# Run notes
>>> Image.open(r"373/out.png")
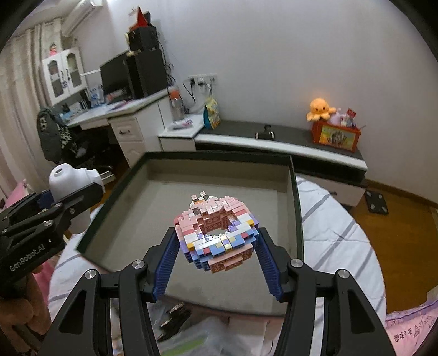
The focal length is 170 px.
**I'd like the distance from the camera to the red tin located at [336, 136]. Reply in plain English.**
That's 35.3 inches.

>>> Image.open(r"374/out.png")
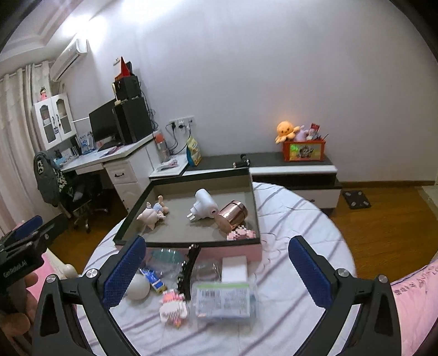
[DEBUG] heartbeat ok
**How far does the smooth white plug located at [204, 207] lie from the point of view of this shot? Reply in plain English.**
Estimated at 13.7 inches.

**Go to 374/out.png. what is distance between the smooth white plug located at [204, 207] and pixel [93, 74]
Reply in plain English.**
Estimated: 84.8 inches.

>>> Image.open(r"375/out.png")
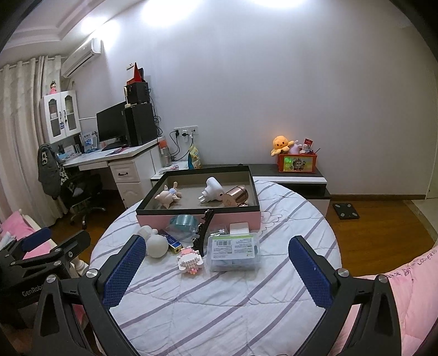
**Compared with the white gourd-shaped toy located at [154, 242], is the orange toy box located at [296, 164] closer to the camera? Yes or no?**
No

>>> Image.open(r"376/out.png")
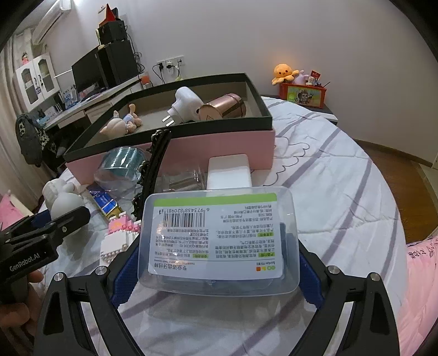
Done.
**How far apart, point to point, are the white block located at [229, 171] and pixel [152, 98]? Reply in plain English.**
That's roughly 11.9 inches.

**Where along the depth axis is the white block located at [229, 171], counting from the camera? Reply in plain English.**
It's roughly 6.0 inches from the lens.

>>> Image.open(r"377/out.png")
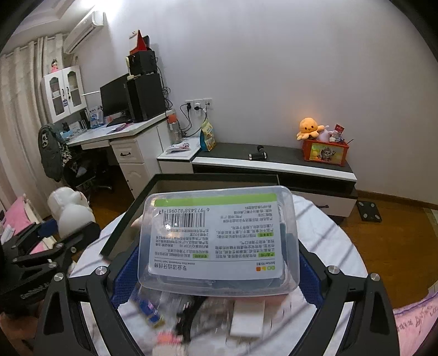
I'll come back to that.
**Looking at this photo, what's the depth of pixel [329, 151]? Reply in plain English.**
Roughly 39.2 inches from the viewpoint.

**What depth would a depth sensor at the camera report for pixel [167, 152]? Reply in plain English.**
Close to 51.6 inches.

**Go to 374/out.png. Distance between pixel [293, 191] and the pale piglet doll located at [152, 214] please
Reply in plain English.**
Estimated: 41.0 inches.

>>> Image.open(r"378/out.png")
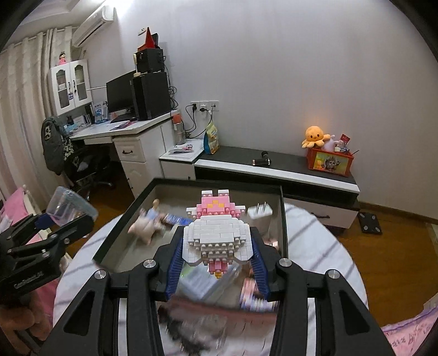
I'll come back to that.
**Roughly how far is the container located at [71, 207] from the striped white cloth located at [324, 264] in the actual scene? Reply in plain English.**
Roughly 13.8 inches in a straight line.

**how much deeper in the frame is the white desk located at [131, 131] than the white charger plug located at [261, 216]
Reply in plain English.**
by 30.1 inches

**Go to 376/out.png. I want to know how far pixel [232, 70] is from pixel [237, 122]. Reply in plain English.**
Close to 50.3 inches.

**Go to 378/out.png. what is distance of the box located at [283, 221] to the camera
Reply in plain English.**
Its depth is about 9.9 inches.

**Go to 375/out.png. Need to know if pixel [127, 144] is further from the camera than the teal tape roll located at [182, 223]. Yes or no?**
Yes

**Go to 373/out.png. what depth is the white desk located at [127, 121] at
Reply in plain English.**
39.0 inches or so.

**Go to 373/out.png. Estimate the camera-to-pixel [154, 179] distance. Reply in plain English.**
Roughly 13.3 inches from the viewpoint.

